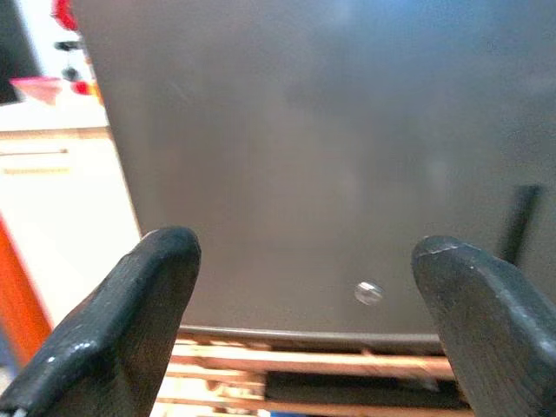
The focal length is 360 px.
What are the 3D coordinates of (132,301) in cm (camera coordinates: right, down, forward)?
(-2.7, 1.7, 6.4)

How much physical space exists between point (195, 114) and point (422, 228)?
0.19 metres

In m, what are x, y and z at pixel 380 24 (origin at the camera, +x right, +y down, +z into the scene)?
(0.059, -0.109, 0.210)

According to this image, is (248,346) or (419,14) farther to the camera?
(248,346)

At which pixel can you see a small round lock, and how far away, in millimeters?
(368, 294), 310 millimeters

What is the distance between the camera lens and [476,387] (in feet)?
0.24

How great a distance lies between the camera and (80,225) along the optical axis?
2.938ft

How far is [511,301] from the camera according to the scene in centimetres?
6.5

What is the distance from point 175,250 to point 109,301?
0.02 meters

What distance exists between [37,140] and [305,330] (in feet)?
2.63

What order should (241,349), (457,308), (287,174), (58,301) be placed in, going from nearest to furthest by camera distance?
(457,308), (287,174), (241,349), (58,301)

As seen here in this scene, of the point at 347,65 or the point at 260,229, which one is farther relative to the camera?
the point at 260,229

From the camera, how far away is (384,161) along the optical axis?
24.8 cm

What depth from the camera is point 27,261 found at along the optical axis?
969 millimetres

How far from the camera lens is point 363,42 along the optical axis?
214mm

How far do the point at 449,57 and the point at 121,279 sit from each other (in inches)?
8.88

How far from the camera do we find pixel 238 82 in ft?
0.76

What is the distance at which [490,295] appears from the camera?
0.229 ft
